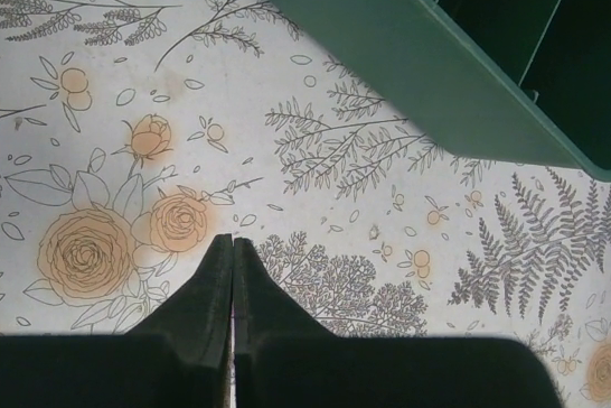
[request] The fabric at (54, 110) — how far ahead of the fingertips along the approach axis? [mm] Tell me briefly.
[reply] Estimated 65 mm.
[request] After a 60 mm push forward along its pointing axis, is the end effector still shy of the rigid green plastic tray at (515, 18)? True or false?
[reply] true
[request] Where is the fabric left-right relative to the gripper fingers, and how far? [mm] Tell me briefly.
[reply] From here, 74 mm to the left.
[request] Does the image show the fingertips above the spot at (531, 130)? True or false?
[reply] False.
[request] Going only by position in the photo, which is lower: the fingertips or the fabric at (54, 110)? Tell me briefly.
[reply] The fingertips are lower in the photo.
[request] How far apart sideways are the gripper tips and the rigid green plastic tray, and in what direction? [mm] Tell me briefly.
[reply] 127 mm to the right, approximately.
